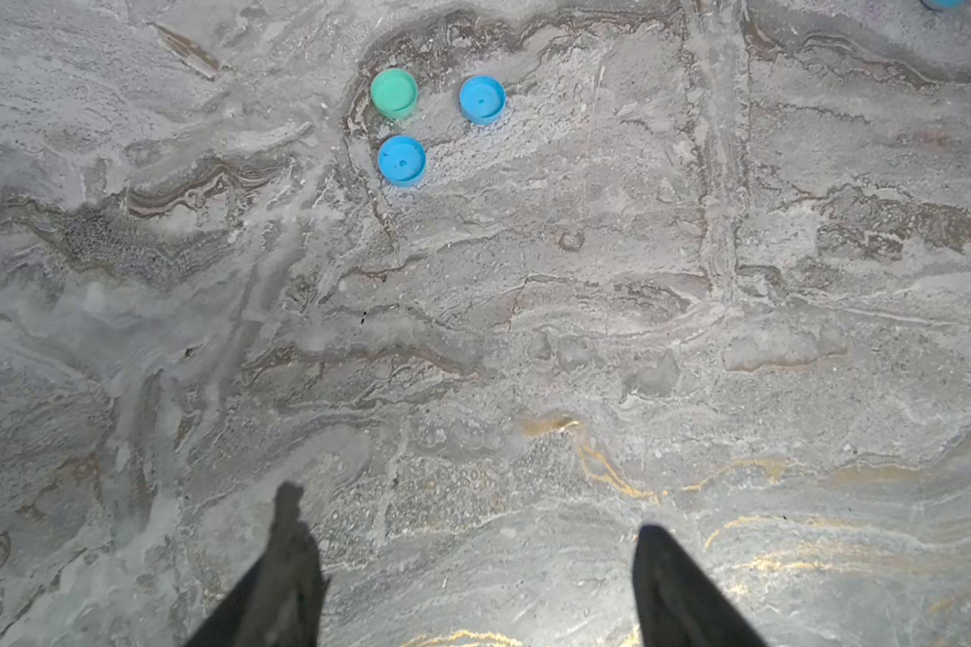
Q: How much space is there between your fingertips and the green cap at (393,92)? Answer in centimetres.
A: 25.6 cm.
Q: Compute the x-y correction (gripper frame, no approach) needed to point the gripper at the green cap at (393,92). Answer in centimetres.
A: 4.7 cm to the left, 2.5 cm up.
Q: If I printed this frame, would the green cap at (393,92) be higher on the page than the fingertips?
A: Yes.
